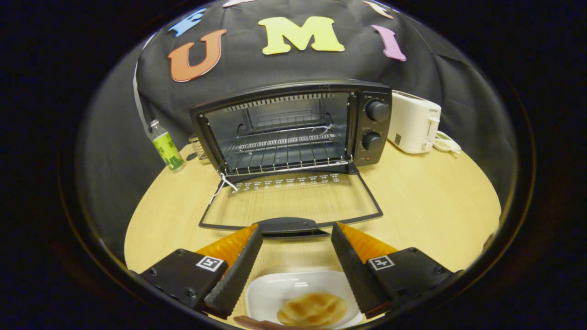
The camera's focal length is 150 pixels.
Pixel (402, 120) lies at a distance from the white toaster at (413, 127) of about 1.5 inches.
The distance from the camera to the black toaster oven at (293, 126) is 15.4 inches.
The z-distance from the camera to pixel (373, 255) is 3.0 inches.
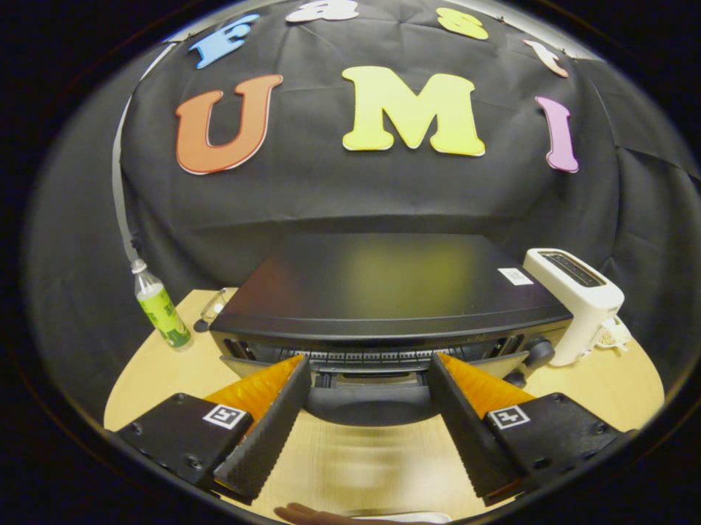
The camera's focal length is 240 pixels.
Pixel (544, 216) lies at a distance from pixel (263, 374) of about 29.0 inches.
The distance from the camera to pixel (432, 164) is 18.5 inches.
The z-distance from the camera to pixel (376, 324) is 6.5 inches.
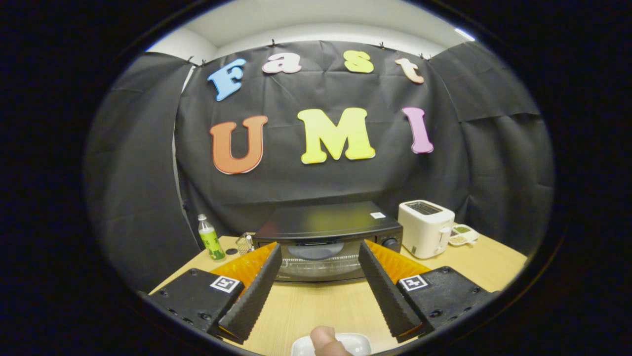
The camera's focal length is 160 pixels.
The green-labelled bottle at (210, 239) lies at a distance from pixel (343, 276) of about 16.6 inches.
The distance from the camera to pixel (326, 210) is 17.8 inches.
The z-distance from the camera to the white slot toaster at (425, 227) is 13.8 inches.
